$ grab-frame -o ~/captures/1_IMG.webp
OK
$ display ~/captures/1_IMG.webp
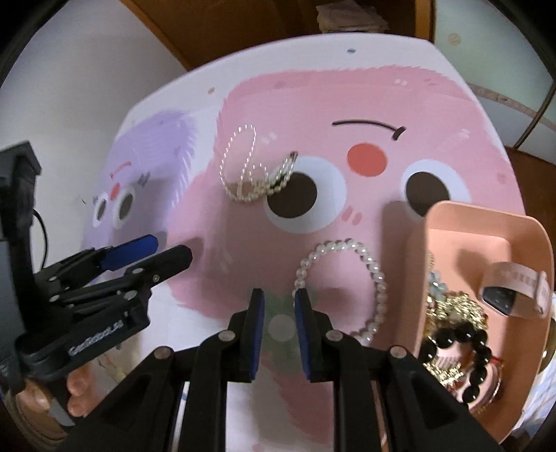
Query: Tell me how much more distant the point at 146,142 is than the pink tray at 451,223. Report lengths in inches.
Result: 6.6
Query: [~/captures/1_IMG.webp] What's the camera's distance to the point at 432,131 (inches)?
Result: 5.5
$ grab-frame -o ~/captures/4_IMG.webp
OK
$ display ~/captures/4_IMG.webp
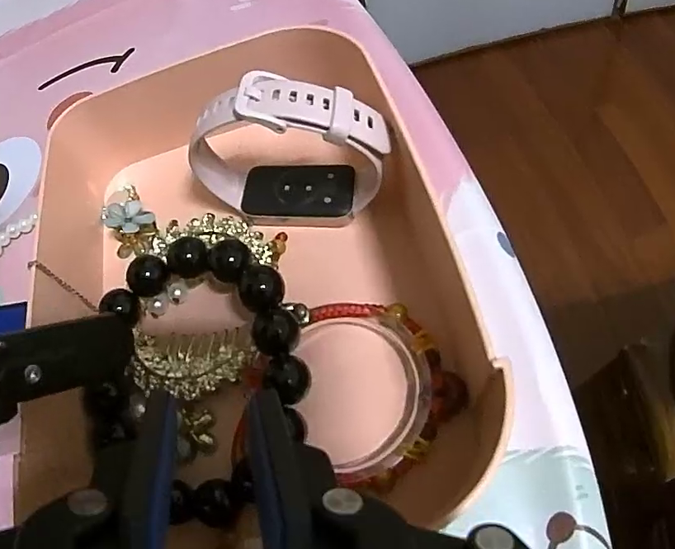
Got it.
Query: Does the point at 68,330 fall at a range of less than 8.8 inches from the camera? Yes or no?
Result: yes
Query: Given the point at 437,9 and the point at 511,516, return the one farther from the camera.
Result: point at 437,9
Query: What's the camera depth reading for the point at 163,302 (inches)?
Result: 6.8
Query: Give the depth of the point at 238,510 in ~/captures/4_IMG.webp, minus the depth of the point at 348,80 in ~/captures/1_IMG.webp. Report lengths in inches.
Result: -1.6
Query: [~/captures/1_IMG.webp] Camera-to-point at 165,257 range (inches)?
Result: 5.1
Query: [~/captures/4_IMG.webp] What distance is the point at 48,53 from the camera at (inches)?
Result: 11.1
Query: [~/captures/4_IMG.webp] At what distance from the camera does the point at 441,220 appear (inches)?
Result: 5.1
